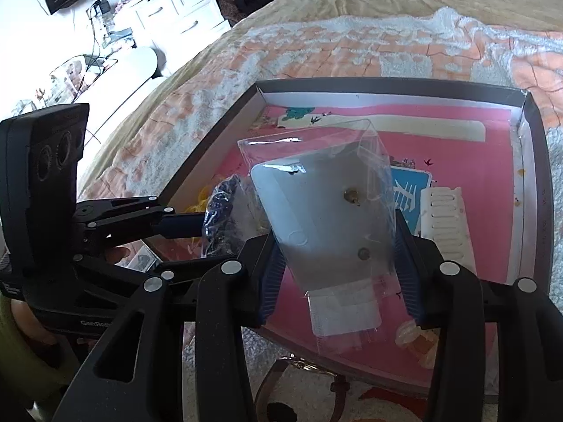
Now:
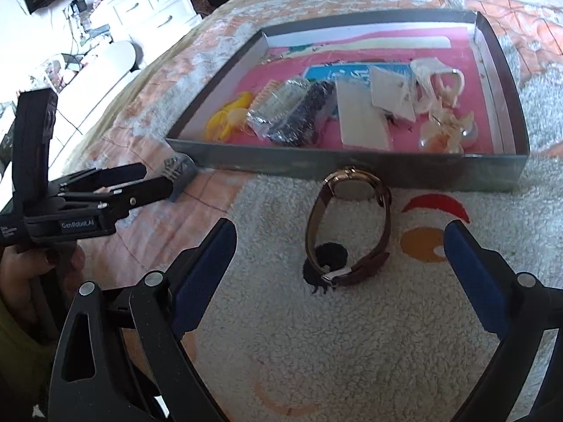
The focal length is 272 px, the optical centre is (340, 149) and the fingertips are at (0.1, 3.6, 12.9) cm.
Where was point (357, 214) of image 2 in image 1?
[314, 385]
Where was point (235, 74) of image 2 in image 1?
[225, 140]
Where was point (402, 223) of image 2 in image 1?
[355, 411]
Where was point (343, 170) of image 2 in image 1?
[296, 361]
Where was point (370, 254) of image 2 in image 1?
out of view
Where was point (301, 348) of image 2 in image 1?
out of view
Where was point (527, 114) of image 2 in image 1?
[557, 279]
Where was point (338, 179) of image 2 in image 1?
[293, 363]
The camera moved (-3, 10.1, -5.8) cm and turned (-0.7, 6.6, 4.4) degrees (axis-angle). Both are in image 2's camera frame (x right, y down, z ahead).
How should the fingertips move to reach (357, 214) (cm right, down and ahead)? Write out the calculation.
In image 1: (314, 385)
Lens distortion: too large to triangulate
Estimated depth ≈ 17.2 cm
Right of the camera = (x − centre x) × depth / focal length = (357 − 340) × 17.2 / 272 = 1.1 cm
Down from the camera = (y − centre y) × depth / focal length = (214 − 149) × 17.2 / 272 = 4.1 cm
Offset = (right, down, depth) − fingertips = (1.1, 4.1, 17.2) − (0.1, 3.6, 12.9) = (1.0, 0.5, 4.3) cm
Between the fingers? no
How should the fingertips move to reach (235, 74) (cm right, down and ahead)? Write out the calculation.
In image 1: (225, 140)
Lens distortion: too large to triangulate
Estimated depth ≈ 32.1 cm
Right of the camera ≈ -13.5 cm
Down from the camera ≈ -9.6 cm
Offset = (right, down, depth) − fingertips = (-13.5, -9.6, 32.1) − (0.1, 3.6, 12.9) = (-13.6, -13.2, 19.2) cm
Between the fingers? no
